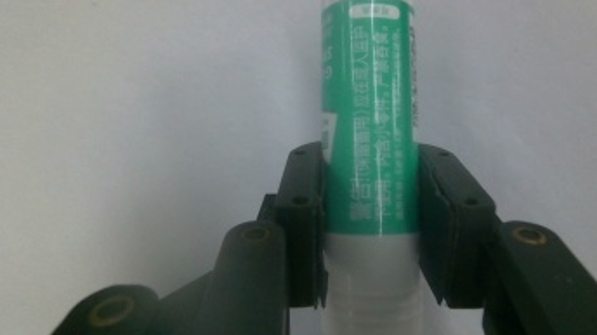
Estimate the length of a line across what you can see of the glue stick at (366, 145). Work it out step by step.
Real span ≈ 2.1 cm
Endpoints: (323, 145), (415, 145)
Span in pixels = 415 − 323 = 92 px
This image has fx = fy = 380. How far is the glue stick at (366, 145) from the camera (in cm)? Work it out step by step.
Depth = focal length × real span ÷ span in pixels = 380 × 2.1 ÷ 92 = 8.7 cm
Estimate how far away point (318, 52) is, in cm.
14.5
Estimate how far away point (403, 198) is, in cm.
8.4
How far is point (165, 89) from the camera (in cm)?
14.5
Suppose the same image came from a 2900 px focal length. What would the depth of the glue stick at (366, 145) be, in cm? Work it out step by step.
Depth = focal length × real span ÷ span in pixels = 2900 × 2.1 ÷ 92 = 66.2 cm
